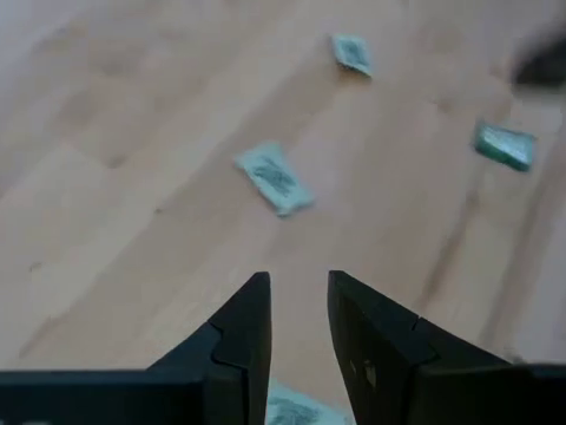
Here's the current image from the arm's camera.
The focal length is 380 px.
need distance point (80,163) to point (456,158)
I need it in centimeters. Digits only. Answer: 31.0
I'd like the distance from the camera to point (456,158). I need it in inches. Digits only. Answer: 13.4
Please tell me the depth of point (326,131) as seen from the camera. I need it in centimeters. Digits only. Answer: 32.9
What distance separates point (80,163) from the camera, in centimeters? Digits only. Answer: 27.7
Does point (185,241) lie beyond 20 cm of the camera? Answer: Yes.
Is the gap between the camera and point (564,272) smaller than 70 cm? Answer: Yes.
